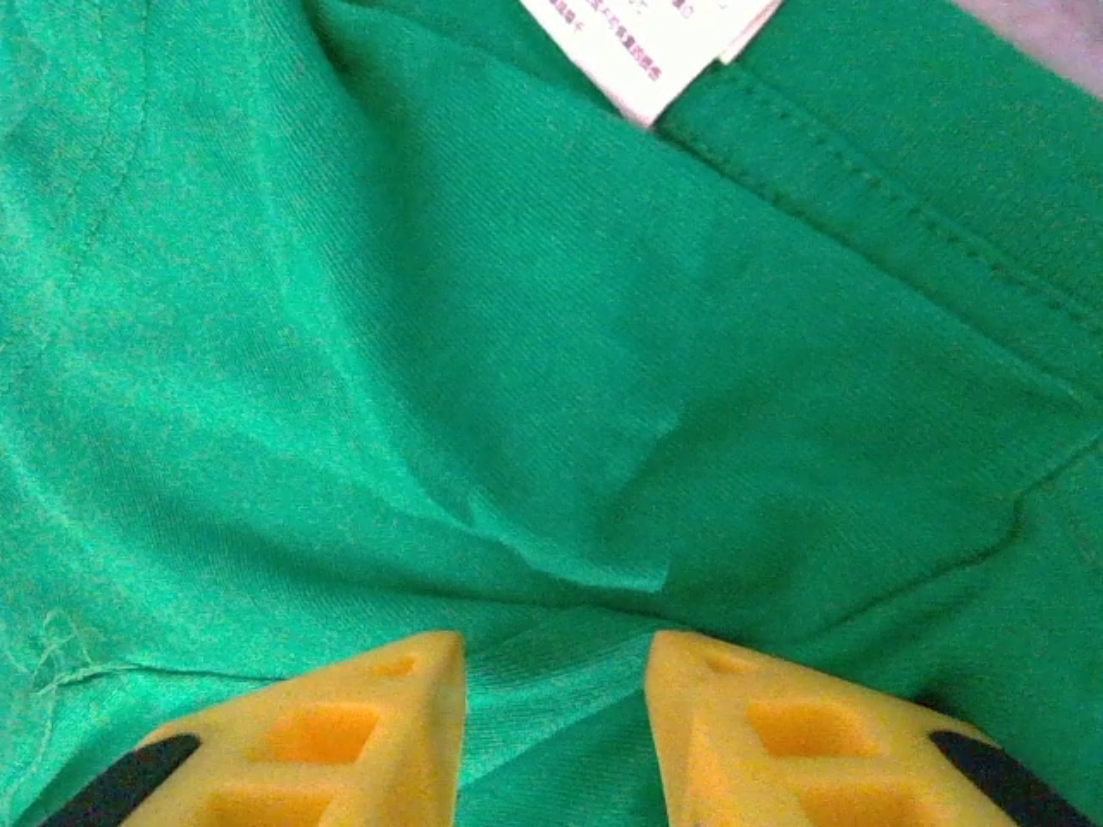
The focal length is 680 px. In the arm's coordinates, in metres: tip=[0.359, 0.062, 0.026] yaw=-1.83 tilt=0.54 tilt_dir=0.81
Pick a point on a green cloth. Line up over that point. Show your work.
Green cloth: pixel (392, 343)
Where the gripper would land: (585, 635)
Error right in the picture ≈ -0.030 m
Error up in the picture ≈ 0.043 m
Picture right, in the arm's axes = (cos(yaw), sin(yaw)) = (cos(-1.83), sin(-1.83)) = (-0.256, -0.967)
Picture up, in the arm's axes = (-sin(yaw), cos(yaw)) = (0.967, -0.256)
Move = error right × picture right + error up × picture up = -0.030 × (-0.256, -0.967) + 0.043 × (0.967, -0.256) = (0.049, 0.018) m
Goal = tip + move = (0.359, 0.062) + (0.049, 0.018) = (0.408, 0.080) m
Distance to move = √(0.049² + 0.018²) = 0.052 m
Lined up before the move (within 0.02 m)? 0.052 ≥ 0.02, so no
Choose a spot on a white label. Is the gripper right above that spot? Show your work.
White label: pixel (641, 50)
Where the gripper would land: (585, 635)
Error right in the picture ≈ 0.006 m
Error up in the picture ≈ 0.080 m
Picture right, in the arm's axes = (cos(yaw), sin(yaw)) = (cos(-1.83), sin(-1.83)) = (-0.256, -0.967)
Picture up, in the arm's axes = (-sin(yaw), cos(yaw)) = (0.967, -0.256)
Move = error right × picture right + error up × picture up = 0.006 × (-0.256, -0.967) + 0.080 × (0.967, -0.256) = (0.076, -0.026) m
Goal = tip + move = (0.359, 0.062) + (0.076, -0.026) = (0.435, 0.036) m
Distance to move = √(0.076² + (-0.026)²) = 0.080 m
Lined up (within 0.02 m)? 0.080 ≥ 0.02, so no
